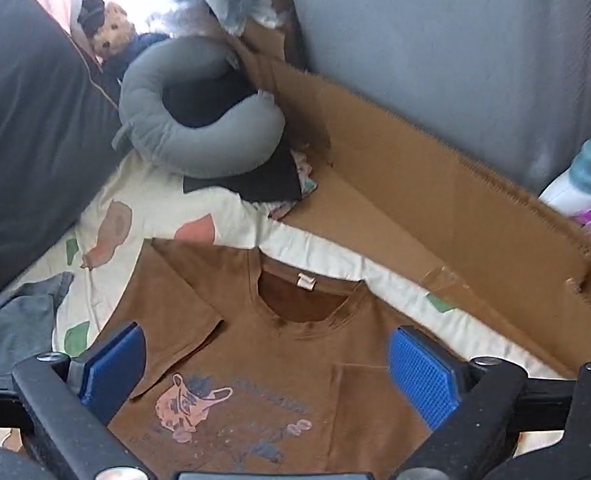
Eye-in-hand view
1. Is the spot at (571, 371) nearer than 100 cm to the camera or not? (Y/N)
Y.
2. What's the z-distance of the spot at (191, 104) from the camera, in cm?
85.5
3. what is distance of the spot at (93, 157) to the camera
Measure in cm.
86.3
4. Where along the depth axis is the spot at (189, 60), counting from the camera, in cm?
87.3
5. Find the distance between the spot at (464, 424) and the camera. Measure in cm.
7.0
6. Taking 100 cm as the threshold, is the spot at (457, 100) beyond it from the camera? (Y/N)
N.
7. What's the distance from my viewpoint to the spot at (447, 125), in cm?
63.9
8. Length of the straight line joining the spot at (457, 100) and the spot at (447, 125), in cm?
4.8
